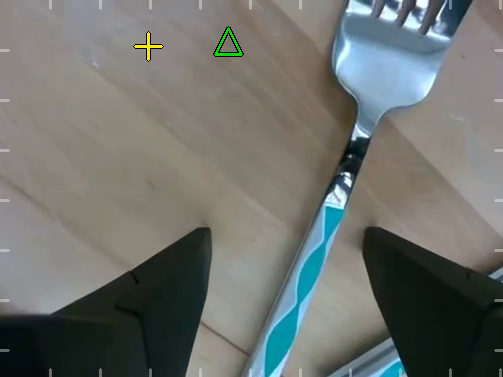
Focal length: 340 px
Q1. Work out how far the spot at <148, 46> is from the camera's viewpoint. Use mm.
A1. 87

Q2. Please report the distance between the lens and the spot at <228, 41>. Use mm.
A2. 86

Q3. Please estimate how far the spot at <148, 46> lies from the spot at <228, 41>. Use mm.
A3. 20

